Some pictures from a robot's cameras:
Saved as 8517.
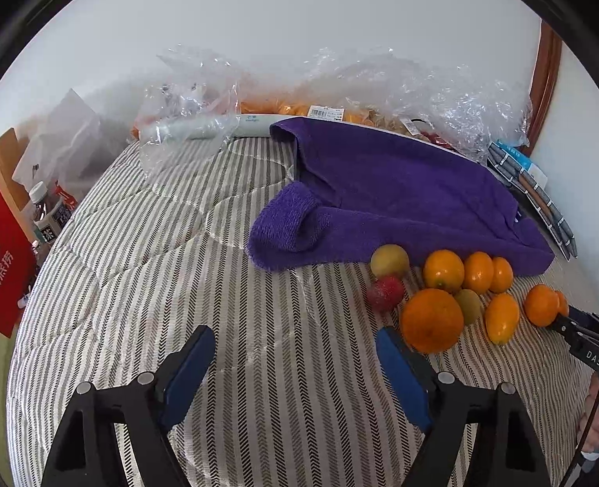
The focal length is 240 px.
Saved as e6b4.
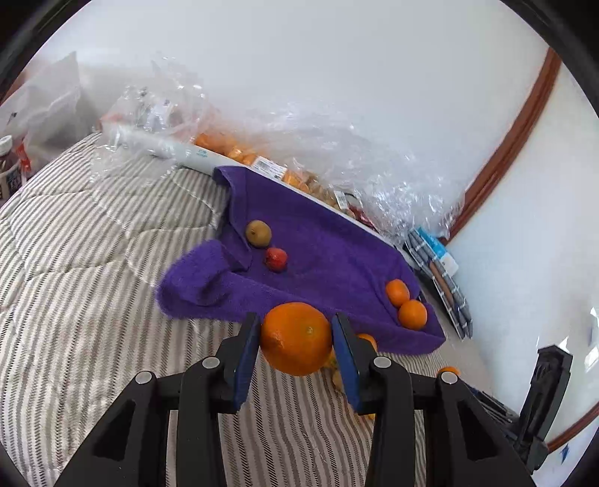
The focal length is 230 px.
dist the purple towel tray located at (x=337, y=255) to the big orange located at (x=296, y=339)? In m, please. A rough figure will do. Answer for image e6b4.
0.24

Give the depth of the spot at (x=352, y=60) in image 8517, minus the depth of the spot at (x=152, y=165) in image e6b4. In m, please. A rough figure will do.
0.10

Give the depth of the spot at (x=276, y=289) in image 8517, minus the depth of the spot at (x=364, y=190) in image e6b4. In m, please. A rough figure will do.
-0.31

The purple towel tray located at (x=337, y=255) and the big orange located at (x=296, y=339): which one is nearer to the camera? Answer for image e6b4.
big orange

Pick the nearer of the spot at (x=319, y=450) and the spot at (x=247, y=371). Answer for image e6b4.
spot at (x=247, y=371)

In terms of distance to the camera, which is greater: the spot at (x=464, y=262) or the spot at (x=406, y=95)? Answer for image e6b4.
spot at (x=464, y=262)

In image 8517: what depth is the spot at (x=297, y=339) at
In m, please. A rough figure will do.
0.13

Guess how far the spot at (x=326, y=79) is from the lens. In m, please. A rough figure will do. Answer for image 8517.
0.37

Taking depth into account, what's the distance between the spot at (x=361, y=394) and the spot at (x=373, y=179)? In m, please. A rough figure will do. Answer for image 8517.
0.22

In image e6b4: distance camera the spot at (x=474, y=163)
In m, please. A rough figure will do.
0.55

